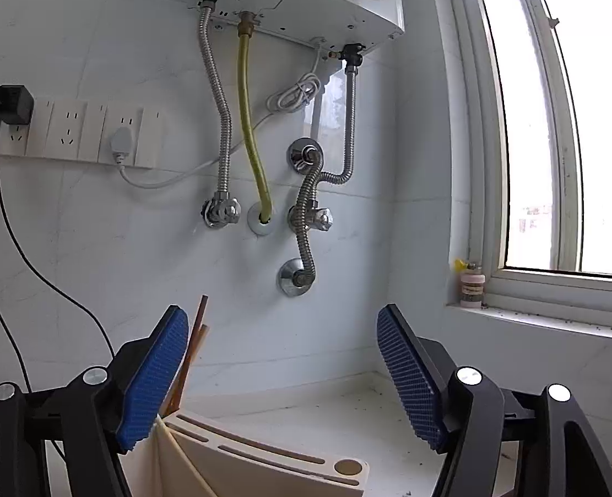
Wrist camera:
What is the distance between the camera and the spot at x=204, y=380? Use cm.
51 cm
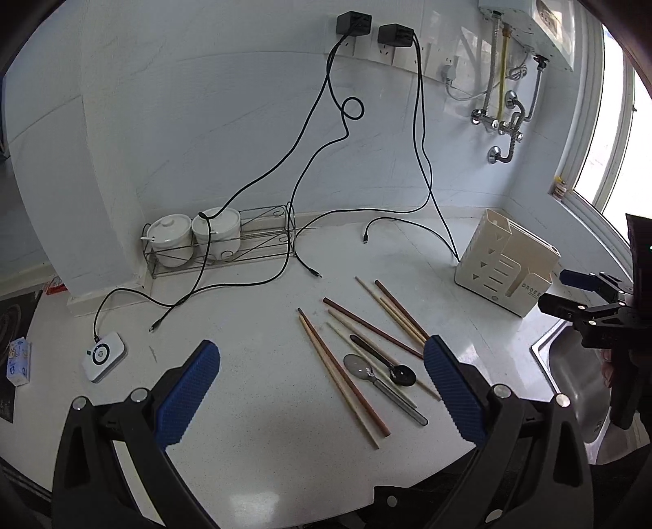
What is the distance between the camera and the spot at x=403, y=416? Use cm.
30 cm
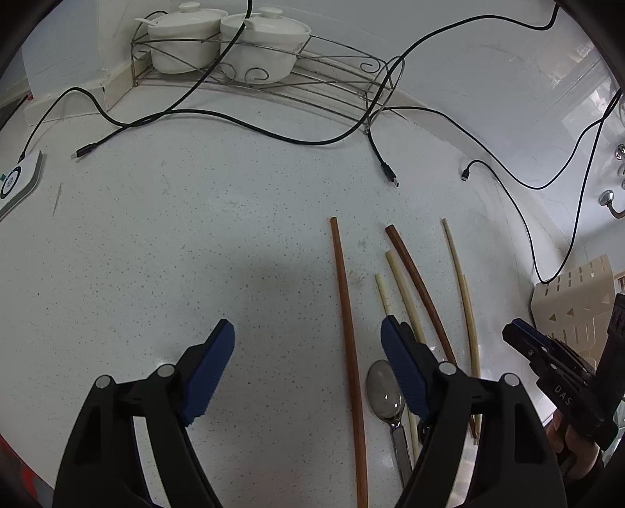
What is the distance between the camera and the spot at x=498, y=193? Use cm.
33 cm
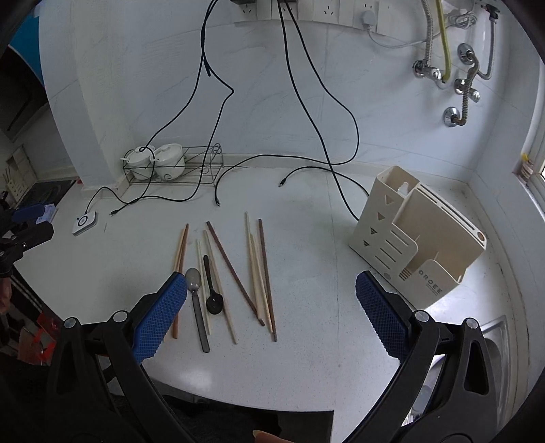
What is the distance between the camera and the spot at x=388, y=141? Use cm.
48 cm
